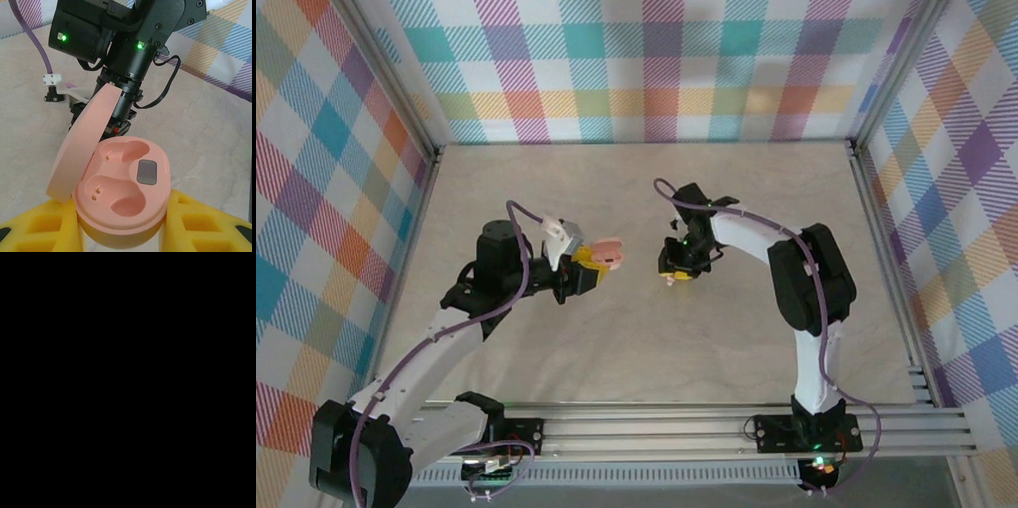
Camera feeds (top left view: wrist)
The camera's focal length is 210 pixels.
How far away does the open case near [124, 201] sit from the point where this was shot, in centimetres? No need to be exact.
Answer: ~8 centimetres
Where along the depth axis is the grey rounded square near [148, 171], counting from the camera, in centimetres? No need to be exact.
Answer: ~9 centimetres
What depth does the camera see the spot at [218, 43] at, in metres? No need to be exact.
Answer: ~0.67 metres
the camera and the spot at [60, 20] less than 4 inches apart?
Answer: No
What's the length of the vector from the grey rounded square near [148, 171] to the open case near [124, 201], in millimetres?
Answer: ~17 millimetres
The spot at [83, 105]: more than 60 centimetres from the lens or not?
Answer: No
